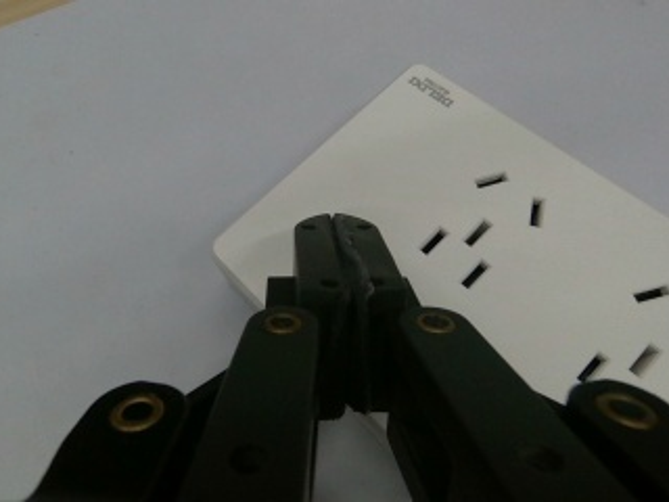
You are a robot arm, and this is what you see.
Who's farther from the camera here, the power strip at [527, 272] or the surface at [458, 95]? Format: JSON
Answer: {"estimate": "surface at [458, 95]"}
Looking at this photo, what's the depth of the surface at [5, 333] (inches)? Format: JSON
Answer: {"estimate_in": 5.5}
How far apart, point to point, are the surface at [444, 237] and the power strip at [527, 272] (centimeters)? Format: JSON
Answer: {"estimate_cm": 2.1}
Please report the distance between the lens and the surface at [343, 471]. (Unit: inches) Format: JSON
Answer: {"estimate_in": 4.7}
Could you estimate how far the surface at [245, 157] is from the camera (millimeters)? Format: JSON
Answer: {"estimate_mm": 159}
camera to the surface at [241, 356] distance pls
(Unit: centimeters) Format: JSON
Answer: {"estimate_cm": 6.7}
